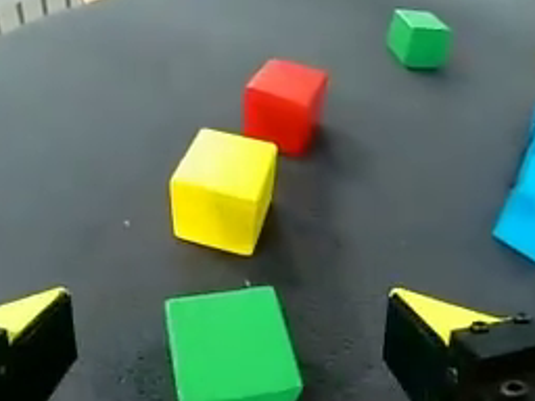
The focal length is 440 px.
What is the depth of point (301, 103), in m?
0.182
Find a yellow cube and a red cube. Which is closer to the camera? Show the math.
Yellow cube: at (226, 189), depth: about 13.9 cm
Red cube: at (285, 103), depth: about 18.5 cm
Depths: 13.9 < 18.5
Answer: yellow cube
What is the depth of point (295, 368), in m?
0.093
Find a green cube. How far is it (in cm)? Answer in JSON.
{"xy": [235, 360], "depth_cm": 9.4}
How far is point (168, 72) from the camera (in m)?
0.254
